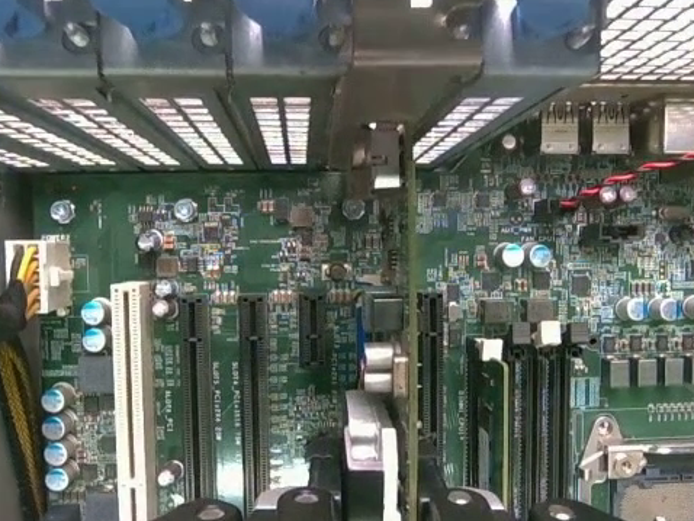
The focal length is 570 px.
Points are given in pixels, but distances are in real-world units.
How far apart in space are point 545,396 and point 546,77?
0.466 ft

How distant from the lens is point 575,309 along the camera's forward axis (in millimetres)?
211

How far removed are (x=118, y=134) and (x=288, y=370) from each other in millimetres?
102

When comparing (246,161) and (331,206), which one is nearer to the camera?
(246,161)

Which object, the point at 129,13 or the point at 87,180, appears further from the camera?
the point at 87,180

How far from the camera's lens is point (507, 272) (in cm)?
20.9

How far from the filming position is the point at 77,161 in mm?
175

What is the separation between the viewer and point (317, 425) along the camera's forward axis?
0.204 meters

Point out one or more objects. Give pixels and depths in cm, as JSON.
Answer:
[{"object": "gpu", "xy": [379, 475], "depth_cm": 12.0}]

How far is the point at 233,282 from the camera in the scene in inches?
7.92

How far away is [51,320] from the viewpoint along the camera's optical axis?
19.6cm

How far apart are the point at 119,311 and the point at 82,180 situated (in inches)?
1.93

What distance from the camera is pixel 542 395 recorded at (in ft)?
0.684

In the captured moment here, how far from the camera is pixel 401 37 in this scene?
92mm

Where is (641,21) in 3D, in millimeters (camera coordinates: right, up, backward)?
(64, 52, -126)

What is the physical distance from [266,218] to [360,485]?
0.355ft

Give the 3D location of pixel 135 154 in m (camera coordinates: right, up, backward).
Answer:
(-0.061, 0.031, -0.166)

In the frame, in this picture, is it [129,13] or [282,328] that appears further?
[282,328]
